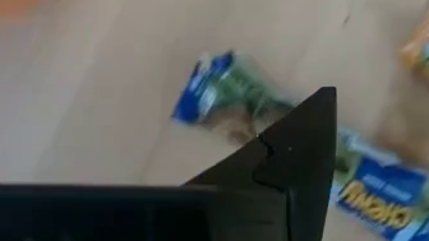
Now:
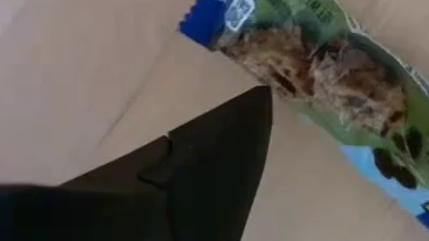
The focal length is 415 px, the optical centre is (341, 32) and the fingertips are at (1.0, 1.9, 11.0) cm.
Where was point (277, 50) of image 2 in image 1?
[233, 117]
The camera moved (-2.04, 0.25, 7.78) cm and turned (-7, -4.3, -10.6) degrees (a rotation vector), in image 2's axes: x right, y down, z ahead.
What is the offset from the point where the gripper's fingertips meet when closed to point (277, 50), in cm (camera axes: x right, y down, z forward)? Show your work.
Same point in image 1: (233, 117)
Lens distortion: small, but the parallax is too slight for a reliable depth
Depth by eye ≈ 10.3 cm
Right of the camera = (x - centre x) × depth / focal length = (277 - 341) × 10.3 / 415 = -1.6 cm
Down from the camera = (y - centre y) × depth / focal length = (50 - 32) × 10.3 / 415 = 0.4 cm
Offset = (right, down, depth) - fingertips = (-1.6, 0.4, 10.3) - (1.0, 1.9, 11.0) = (-2.6, -1.5, -0.7) cm
Would closing now pinch that exact spot? maybe
